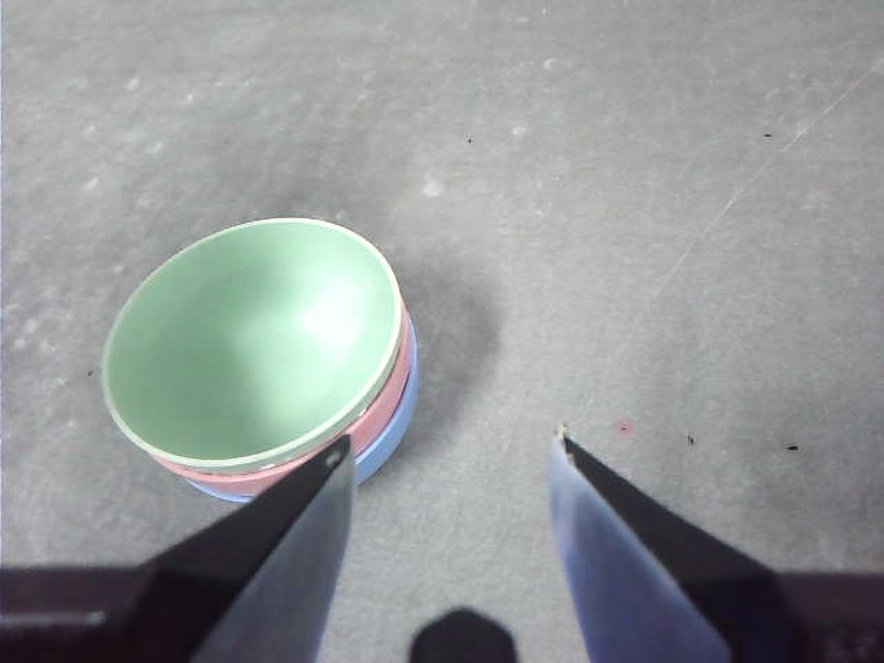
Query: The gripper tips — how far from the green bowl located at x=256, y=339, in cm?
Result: About 29.6 centimetres straight-line.
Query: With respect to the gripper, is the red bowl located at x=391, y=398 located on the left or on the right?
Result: Left for the red bowl located at x=391, y=398.
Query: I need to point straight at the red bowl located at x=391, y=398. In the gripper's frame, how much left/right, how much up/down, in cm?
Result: You'd move 3.1 centimetres left and 7.0 centimetres down.
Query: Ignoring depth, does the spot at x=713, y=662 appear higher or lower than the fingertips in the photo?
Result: The spot at x=713, y=662 is lower in the photo.
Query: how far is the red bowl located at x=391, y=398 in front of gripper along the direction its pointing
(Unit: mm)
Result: Approx. 169 millimetres.
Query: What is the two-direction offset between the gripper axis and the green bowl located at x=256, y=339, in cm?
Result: Shift 12.4 centimetres left and 7.5 centimetres down.
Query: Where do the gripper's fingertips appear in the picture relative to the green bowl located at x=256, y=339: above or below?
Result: The gripper's fingertips appear below the green bowl located at x=256, y=339 in the picture.
